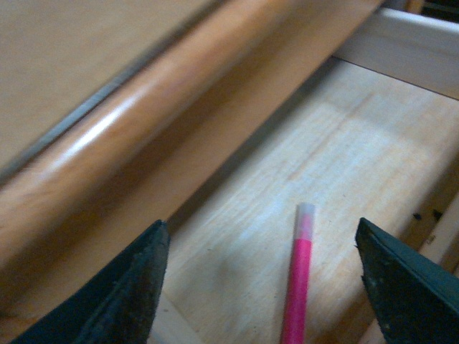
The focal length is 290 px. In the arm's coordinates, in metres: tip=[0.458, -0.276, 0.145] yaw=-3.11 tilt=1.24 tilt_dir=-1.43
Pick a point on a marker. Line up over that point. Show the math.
Marker: pixel (298, 283)
Going straight down, the gripper lands at: (298, 330)
Offset right in the picture ≈ 0.006 m
Offset up in the picture ≈ 0.035 m
Picture right, in the arm's axes = (cos(yaw), sin(yaw)) = (cos(-3.11), sin(-3.11)) = (-1.000, -0.032)
Picture up, in the arm's axes = (-sin(yaw), cos(yaw)) = (0.032, -1.000)
Move = offset right · picture right + offset up · picture up = 0.006 · (-1.000, -0.032) + 0.035 · (0.032, -1.000) = (-0.005, -0.035) m
Target = tip + move = (0.458, -0.276) + (-0.005, -0.035) = (0.453, -0.311) m
Distance to move = √((-0.005)² + (-0.035)²) = 0.035 m
Lined up already (within 0.02 m)? 0.035 ≥ 0.02, so no
